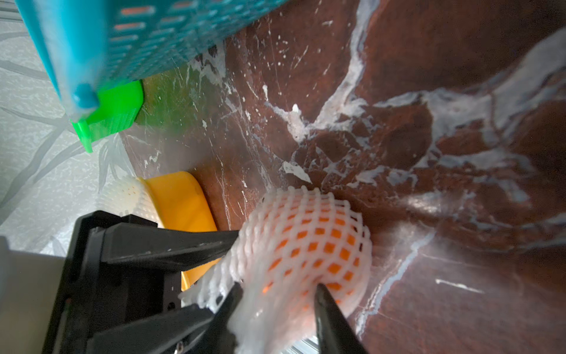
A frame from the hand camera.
I want to know how far point (207, 62) is from the camera.
(A) 0.054 m
(B) 0.029 m
(C) 0.183 m
(D) 0.100 m
Answer: C
Is it point (346, 285) or point (148, 263) that's closer to the camera?
(A) point (346, 285)
(B) point (148, 263)
Answer: A
At what distance from the camera does point (313, 162) appear?
(A) 0.135 m
(B) 0.072 m
(C) 0.039 m
(D) 0.253 m
Answer: A
Depth estimate for point (136, 250), please.
(A) 0.052 m
(B) 0.112 m
Answer: B
